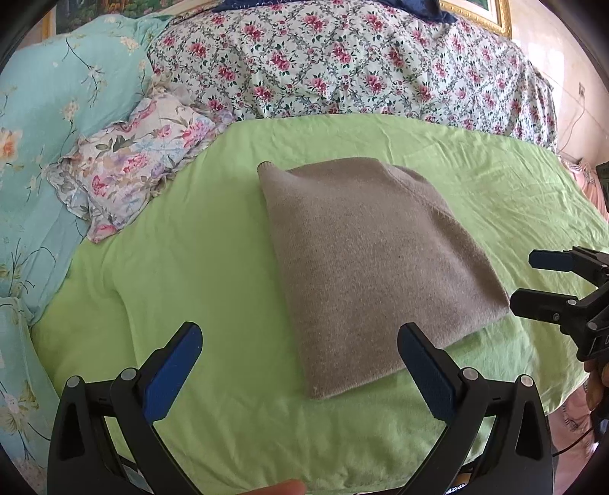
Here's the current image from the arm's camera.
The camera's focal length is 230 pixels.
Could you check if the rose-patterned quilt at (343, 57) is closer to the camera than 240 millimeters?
No.

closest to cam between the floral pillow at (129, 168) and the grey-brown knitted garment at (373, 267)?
The grey-brown knitted garment.

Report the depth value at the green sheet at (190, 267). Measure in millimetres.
293 millimeters.

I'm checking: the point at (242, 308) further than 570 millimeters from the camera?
No.

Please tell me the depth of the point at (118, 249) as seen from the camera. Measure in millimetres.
323 millimeters.

